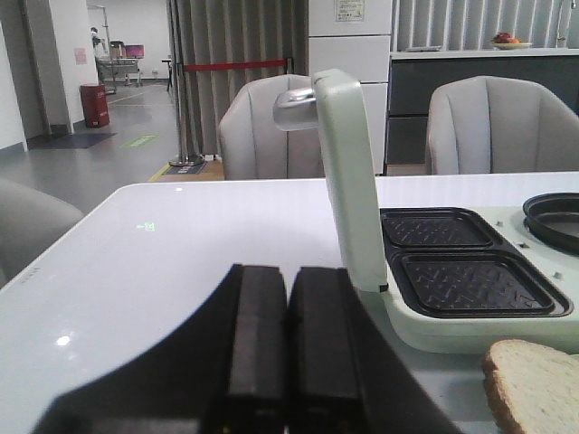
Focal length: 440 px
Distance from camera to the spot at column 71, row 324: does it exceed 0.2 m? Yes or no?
Yes.
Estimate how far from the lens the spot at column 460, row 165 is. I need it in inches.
Approx. 53 in.
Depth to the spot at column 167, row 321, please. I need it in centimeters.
Approx. 47 cm.
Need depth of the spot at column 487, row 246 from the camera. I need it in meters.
Approx. 0.48 m.
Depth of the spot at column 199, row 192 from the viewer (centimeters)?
Approx. 88 cm.
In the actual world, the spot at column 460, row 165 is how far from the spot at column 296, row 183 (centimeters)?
Approx. 68 cm.
